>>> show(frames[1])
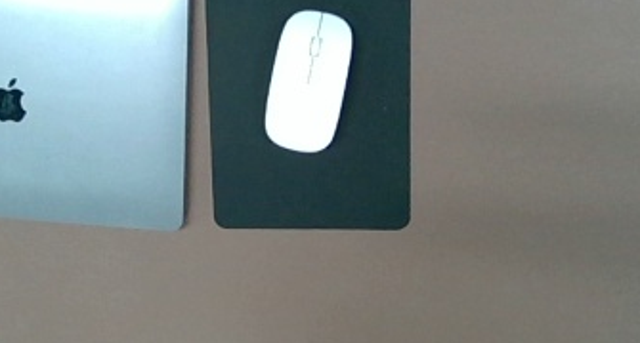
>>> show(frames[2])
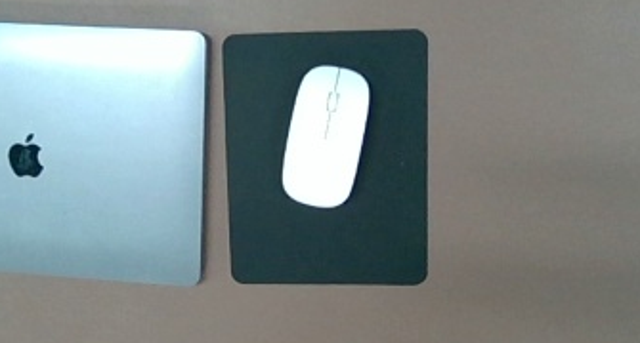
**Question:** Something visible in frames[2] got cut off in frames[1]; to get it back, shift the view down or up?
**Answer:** up

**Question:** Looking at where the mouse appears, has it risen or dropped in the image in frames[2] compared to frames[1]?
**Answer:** dropped

